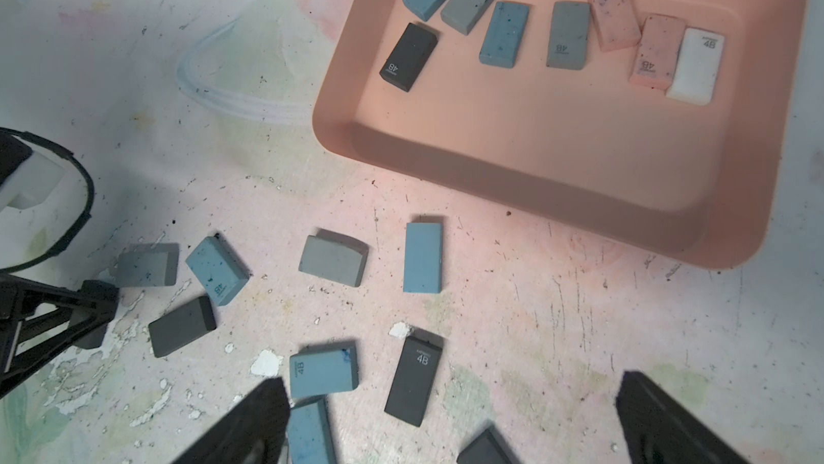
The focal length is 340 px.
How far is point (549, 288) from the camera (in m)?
0.228
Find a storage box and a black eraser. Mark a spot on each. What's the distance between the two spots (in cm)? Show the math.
Storage box: pixel (542, 187), depth: about 24.0 cm
Black eraser: pixel (414, 378), depth: about 22.1 cm
Offset in the image plane: about 14.4 cm
Depth offset = 24.0 - 22.1 = 1.9 cm
Distance = sqrt(offset in the image plane^2 + depth offset^2) = sqrt(14.4^2 + 1.9^2) = 14.5 cm
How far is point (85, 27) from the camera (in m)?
0.338
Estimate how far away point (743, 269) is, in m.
0.213
